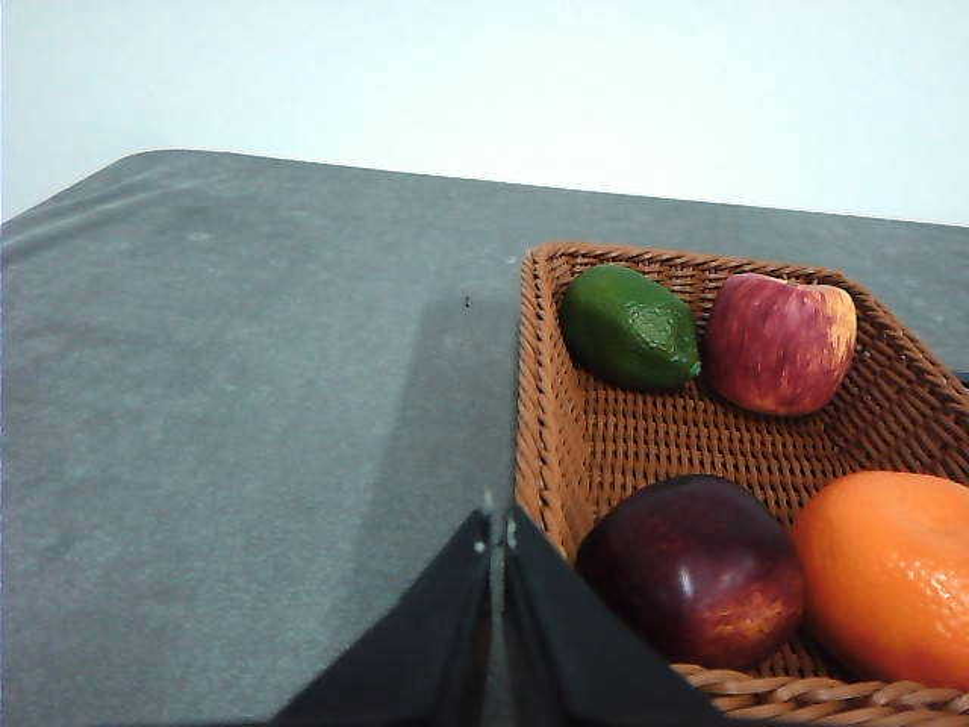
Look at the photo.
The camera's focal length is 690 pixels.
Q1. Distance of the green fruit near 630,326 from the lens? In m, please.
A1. 0.350 meters.

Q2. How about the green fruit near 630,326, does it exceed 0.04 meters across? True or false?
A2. True.

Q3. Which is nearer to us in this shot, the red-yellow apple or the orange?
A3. The orange.

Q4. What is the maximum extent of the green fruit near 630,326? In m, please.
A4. 0.083 meters.

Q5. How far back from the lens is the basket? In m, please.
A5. 0.256 meters.

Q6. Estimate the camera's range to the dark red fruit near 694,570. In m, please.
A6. 0.196 meters.

